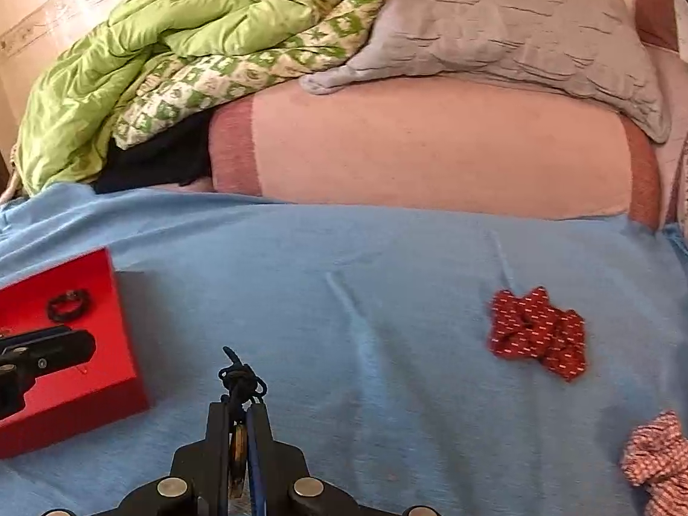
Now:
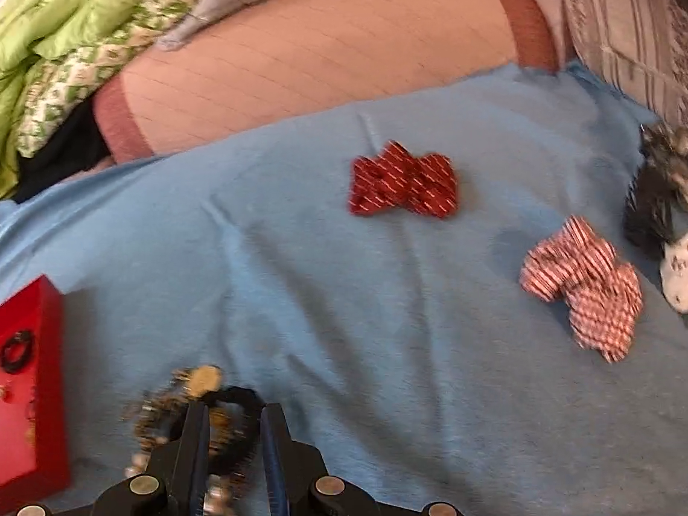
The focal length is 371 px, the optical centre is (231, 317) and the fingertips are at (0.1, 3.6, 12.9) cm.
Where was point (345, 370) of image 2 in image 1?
out of view
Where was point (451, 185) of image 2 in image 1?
[582, 350]
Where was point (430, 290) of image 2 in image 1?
[546, 453]
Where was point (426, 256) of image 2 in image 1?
[547, 416]
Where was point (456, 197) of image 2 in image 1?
[584, 364]
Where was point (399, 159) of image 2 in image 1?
[549, 311]
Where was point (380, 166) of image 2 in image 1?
[530, 313]
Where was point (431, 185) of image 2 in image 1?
[569, 346]
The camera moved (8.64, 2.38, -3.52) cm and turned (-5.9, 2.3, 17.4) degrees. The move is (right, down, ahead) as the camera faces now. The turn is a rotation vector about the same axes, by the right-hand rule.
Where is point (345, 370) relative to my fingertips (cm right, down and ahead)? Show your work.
Same point in image 1: out of view, so can't triangulate
Depth by eye ≈ 20.1 cm
Right of the camera ≈ 6.4 cm
Down from the camera ≈ 3.0 cm
Offset = (right, down, depth) - fingertips = (6.4, 3.0, 20.1) - (0.1, 3.6, 12.9) = (6.3, -0.6, 7.2) cm
Is that point where the fingertips would close? no
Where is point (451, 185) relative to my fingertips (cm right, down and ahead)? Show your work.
Same point in image 1: (582, 350)
Lens distortion: too large to triangulate
Depth by eye ≈ 22.7 cm
Right of the camera ≈ 16.4 cm
Down from the camera ≈ -9.8 cm
Offset = (right, down, depth) - fingertips = (16.4, -9.8, 22.7) - (0.1, 3.6, 12.9) = (16.3, -13.4, 9.8) cm
Is that point where the fingertips would close? no
